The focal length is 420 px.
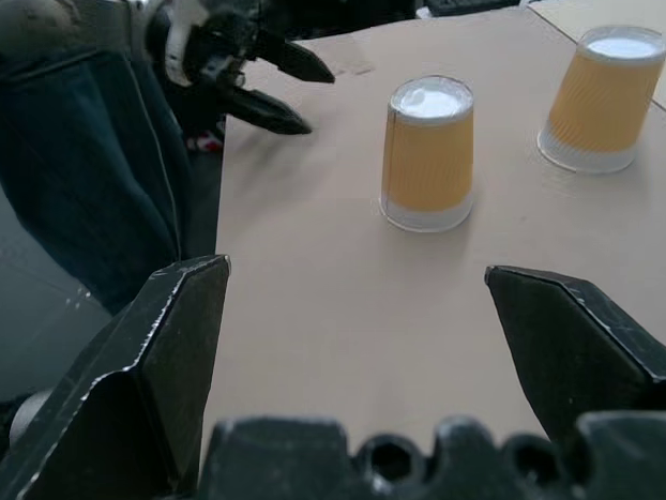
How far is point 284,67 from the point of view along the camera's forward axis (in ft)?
1.31

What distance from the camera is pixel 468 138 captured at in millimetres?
265

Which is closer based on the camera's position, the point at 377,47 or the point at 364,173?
the point at 364,173

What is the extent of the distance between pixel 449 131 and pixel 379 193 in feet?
0.31

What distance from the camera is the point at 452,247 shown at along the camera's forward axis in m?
0.29

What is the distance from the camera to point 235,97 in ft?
1.14

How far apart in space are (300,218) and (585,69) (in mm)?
222

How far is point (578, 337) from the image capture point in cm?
7.0

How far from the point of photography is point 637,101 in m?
0.28

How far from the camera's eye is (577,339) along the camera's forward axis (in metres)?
0.07

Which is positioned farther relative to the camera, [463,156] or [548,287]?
[463,156]

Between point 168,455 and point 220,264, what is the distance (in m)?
0.04

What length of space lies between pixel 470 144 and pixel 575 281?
0.705 ft

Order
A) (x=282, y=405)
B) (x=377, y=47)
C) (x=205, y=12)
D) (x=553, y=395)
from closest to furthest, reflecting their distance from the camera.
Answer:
(x=553, y=395) → (x=282, y=405) → (x=205, y=12) → (x=377, y=47)

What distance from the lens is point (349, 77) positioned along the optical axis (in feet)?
1.55

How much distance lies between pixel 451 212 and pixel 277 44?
0.731 ft

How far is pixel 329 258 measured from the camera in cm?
29.6

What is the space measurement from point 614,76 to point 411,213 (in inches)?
6.19

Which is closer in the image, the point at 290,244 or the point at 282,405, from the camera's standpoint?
the point at 282,405

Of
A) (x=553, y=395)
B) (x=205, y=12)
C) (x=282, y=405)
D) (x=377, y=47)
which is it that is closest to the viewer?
(x=553, y=395)

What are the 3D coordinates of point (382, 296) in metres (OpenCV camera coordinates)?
(0.032, 0.029, 0.271)

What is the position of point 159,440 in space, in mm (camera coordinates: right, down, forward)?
(-26, 29, 63)

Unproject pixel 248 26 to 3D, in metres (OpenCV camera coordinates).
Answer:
(-0.065, -0.174, 0.326)
